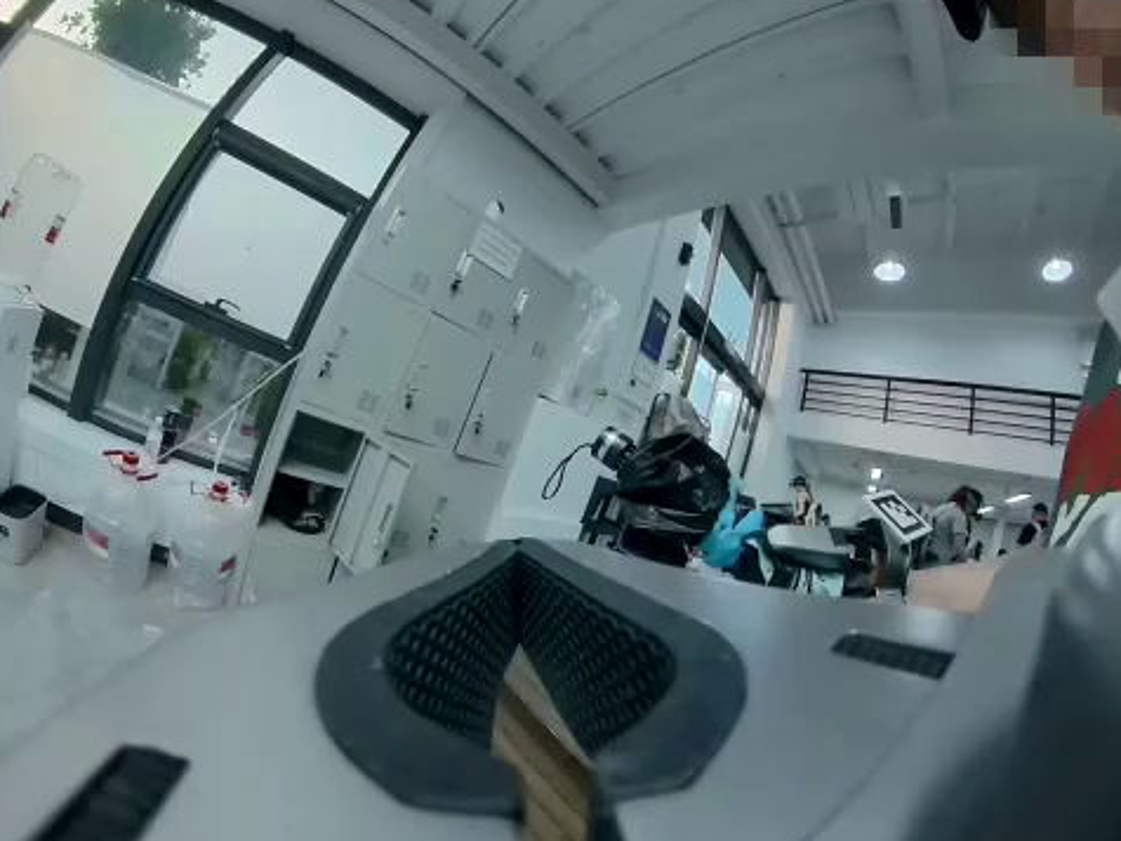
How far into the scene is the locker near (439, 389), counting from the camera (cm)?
131.2
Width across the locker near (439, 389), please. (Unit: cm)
27.4
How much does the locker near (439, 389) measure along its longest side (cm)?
44.4
